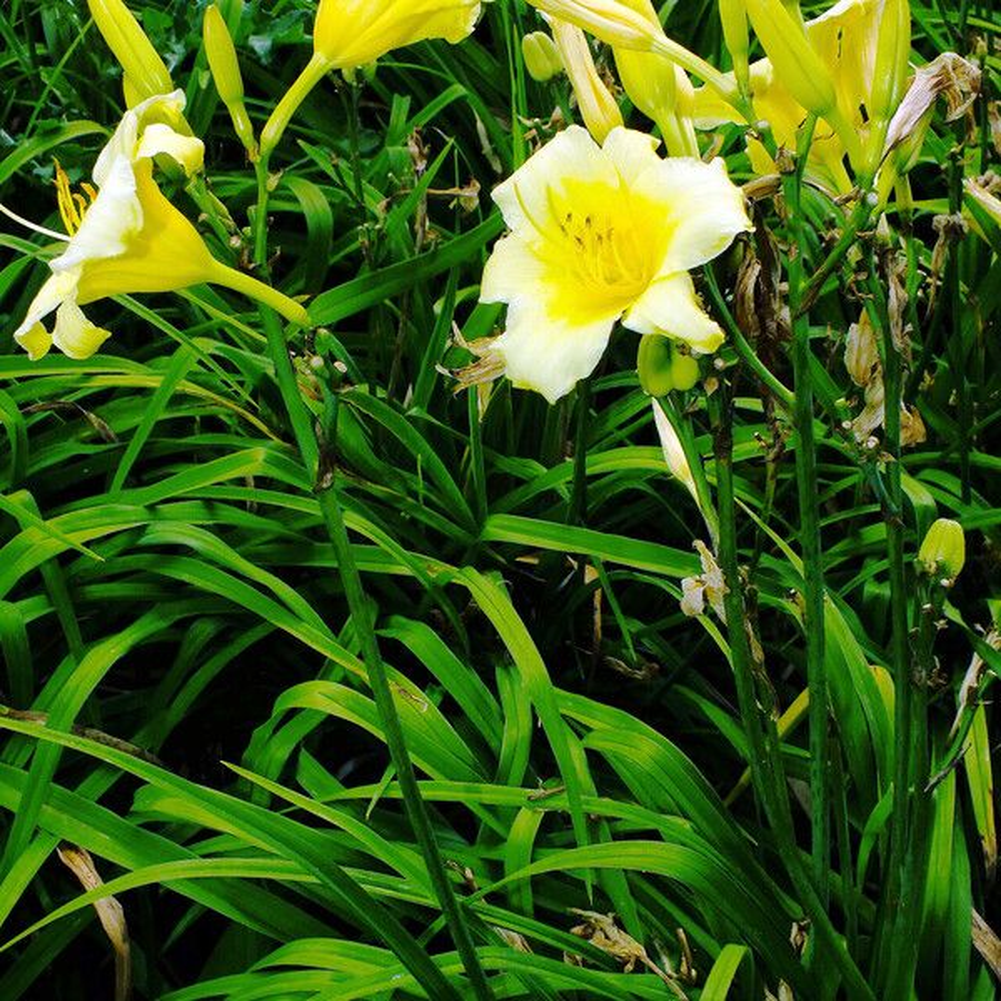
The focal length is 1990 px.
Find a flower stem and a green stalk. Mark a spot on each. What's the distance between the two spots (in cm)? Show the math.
Flower stem: at (809, 538), depth ≈ 68.5 cm
Green stalk: at (367, 628), depth ≈ 65.6 cm
Offset in the image plane ≈ 15.3 cm
Depth offset = 68.5 - 65.6 = 2.9 cm
Distance = √(offset in the image plane² + depth offset²) = √(15.3² + 2.9²) = 15.6 cm
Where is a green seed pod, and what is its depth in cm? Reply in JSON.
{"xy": [943, 549], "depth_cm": 69.0}
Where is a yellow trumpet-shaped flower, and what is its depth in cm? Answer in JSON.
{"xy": [130, 237], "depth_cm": 61.9}
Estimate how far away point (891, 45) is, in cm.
65.3
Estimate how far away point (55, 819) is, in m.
0.872
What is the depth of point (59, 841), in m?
0.882
